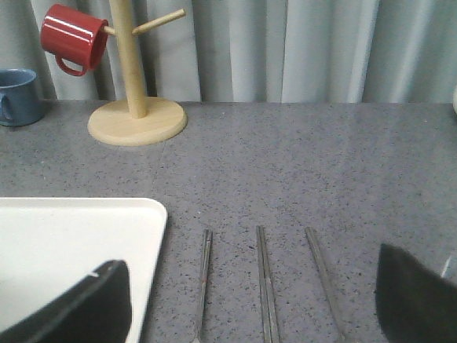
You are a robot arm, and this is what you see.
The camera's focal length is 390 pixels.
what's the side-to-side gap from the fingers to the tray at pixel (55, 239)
20.5 cm left
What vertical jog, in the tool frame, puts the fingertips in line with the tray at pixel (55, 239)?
12.8 cm down
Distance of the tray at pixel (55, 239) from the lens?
40.3 cm
